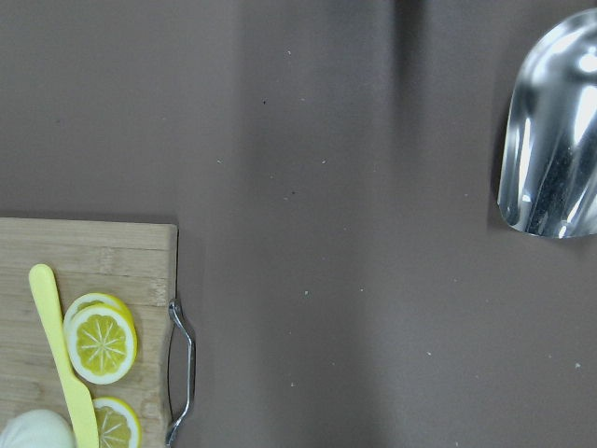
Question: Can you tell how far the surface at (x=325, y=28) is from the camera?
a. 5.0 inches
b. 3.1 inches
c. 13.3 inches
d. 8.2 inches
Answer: c.

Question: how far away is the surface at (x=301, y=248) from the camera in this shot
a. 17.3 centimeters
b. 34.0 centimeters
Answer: b.

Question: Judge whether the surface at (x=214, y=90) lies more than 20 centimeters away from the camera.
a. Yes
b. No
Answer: a.

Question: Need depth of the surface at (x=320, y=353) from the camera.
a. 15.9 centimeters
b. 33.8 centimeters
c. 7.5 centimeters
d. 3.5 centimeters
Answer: b.

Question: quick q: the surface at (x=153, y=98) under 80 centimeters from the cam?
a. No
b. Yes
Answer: b.

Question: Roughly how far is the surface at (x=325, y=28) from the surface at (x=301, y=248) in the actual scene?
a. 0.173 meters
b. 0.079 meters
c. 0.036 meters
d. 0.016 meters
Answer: a.

